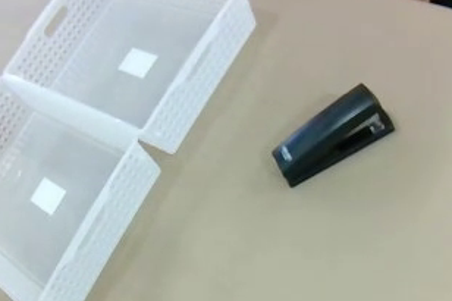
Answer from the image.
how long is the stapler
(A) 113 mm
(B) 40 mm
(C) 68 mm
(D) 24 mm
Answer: (A)
